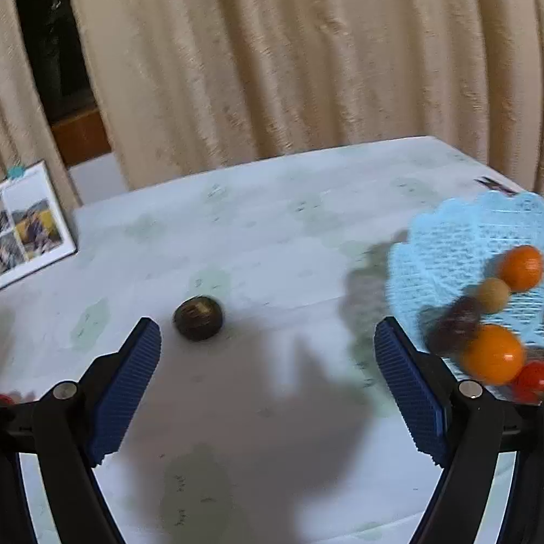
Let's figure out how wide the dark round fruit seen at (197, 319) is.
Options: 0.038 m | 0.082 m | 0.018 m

0.038 m

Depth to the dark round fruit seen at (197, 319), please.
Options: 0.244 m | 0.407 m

0.244 m

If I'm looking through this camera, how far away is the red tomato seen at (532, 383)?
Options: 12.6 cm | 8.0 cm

12.6 cm

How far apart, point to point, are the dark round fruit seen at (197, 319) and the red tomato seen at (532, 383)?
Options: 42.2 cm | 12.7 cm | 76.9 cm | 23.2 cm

23.2 cm

